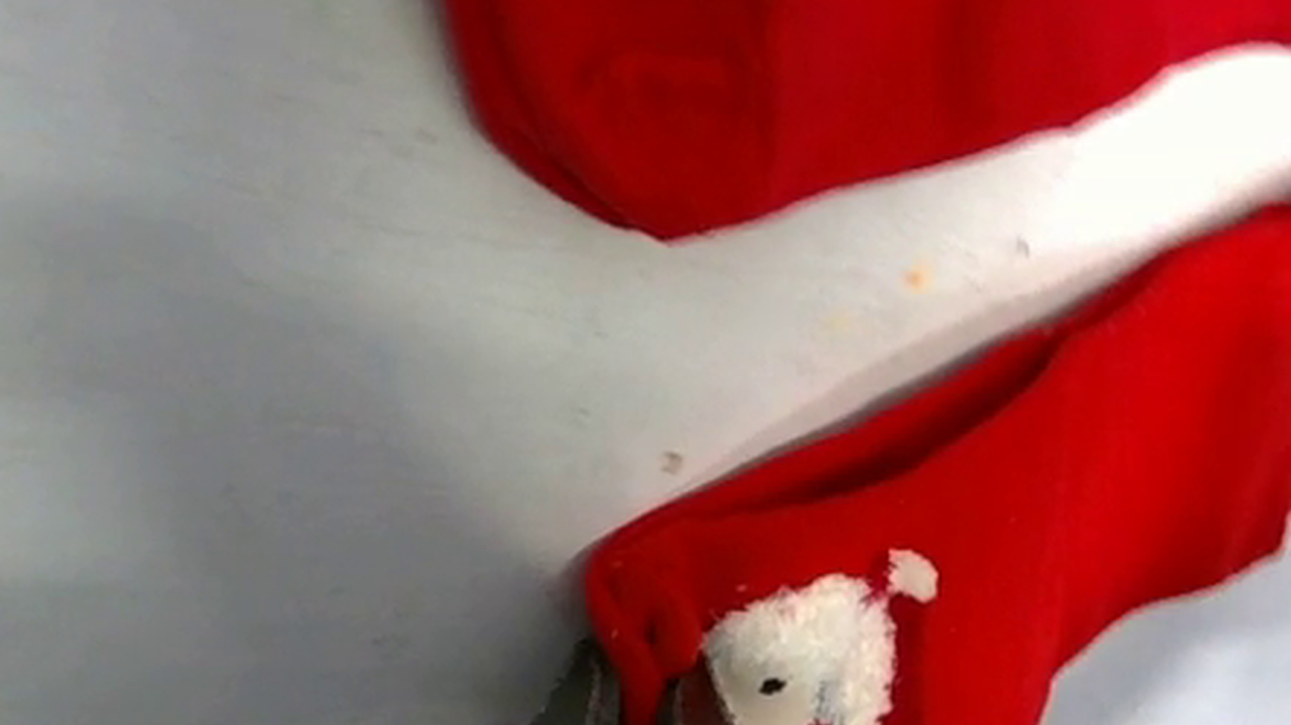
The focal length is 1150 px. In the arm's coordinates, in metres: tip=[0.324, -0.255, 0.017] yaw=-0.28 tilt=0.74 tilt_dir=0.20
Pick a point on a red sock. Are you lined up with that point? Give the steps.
Red sock: at (1111, 473)
Going straight down, the gripper lands at: (620, 642)
Gap right in the picture ≈ 0.086 m
Gap up in the picture ≈ 0.004 m
Picture right, in the arm's axes = (cos(yaw), sin(yaw)) = (cos(-0.28), sin(-0.28)) = (0.961, -0.276)
Picture up, in the arm's axes = (-sin(yaw), cos(yaw)) = (0.276, 0.961)
Move = gap right × picture right + gap up × picture up = 0.086 × (0.961, -0.276) + 0.004 × (0.276, 0.961) = (0.084, -0.020) m
Goal = tip + move = (0.324, -0.255) + (0.084, -0.020) = (0.408, -0.275) m
Distance to move = √(0.084² + (-0.020)²) = 0.086 m
Lined up (within 0.02 m)? 0.086 ≥ 0.02, so no
